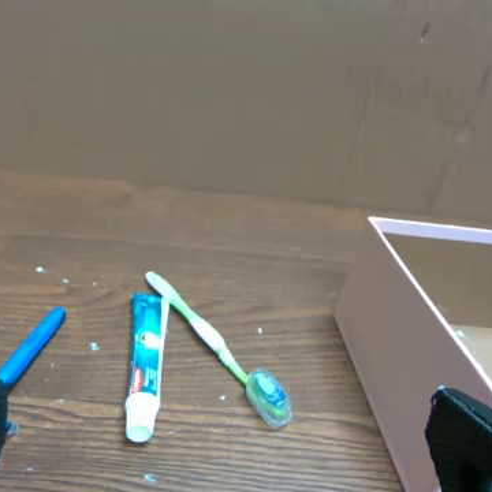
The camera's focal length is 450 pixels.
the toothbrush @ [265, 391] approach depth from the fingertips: 0.155 m
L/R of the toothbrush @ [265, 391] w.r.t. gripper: right
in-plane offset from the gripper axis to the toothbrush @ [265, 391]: right: 0.034 m, down: 0.146 m
